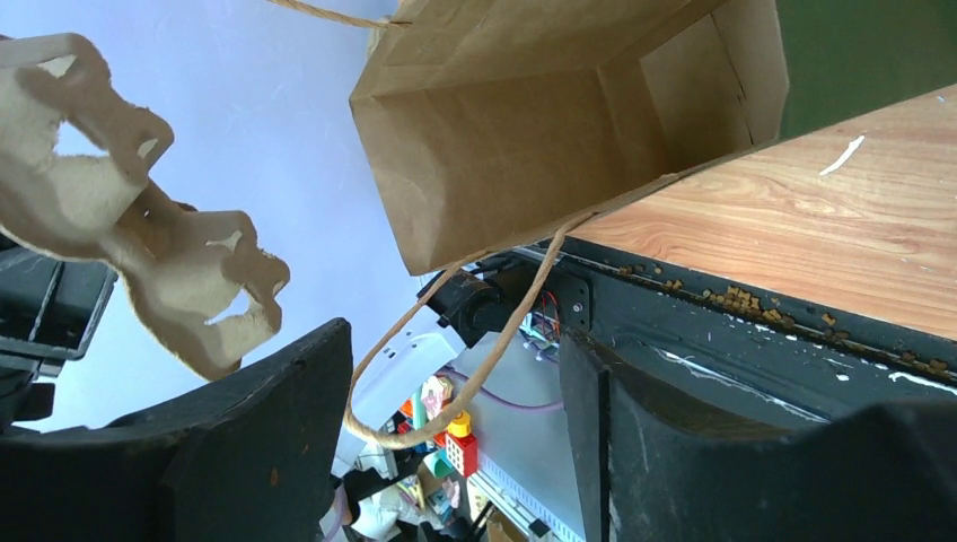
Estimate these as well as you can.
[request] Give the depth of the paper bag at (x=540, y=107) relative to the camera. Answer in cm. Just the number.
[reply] 34.7
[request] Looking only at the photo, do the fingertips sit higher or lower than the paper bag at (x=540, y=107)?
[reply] lower
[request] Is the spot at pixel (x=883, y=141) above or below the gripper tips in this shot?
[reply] above
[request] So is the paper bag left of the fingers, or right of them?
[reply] right
